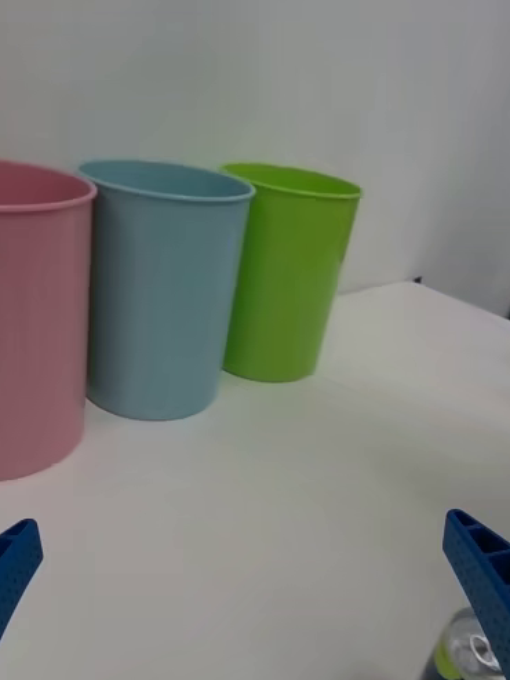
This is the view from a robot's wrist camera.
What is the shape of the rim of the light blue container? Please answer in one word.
Round

Which one's nearer, the light blue bin at x=167, y=284 or the lime green cup at x=284, y=266?
The light blue bin

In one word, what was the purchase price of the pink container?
Unknown

Compute the depth of pixel x=425, y=17 in camera coordinates.
31.6in

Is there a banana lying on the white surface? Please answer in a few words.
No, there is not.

